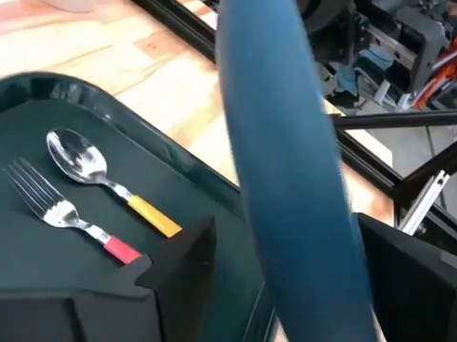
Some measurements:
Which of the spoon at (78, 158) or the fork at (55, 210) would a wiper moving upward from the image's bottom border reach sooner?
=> The fork
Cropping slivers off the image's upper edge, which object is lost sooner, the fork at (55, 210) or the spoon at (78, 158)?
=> The spoon
